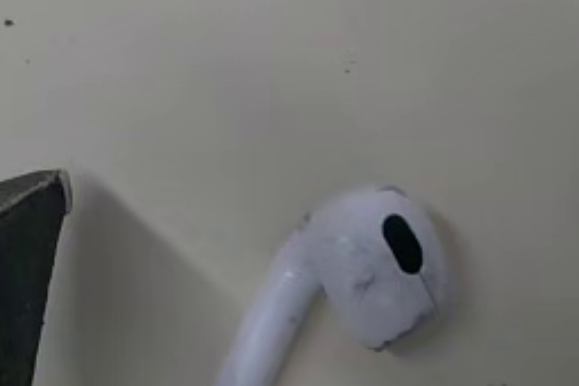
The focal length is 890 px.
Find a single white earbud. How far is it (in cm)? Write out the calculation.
Position in the image: (341, 280)
Edge pixels: (234, 335), (437, 234)
Size in the image = sqrt((437 - 234)^2 + (335 - 234)^2) = 227 px
Physical size ≈ 2.6 cm
Depth = focal length * physical size / size in the image = 890 * 2.6 / 227 = 10.2 cm
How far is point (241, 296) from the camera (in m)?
0.105
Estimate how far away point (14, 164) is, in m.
0.112
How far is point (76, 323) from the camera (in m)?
0.106
